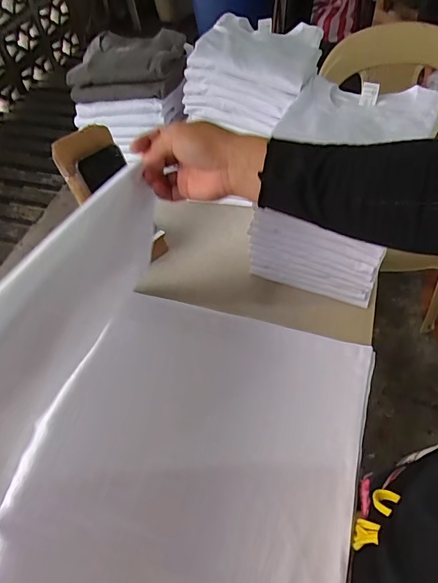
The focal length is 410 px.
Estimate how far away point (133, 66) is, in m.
0.723
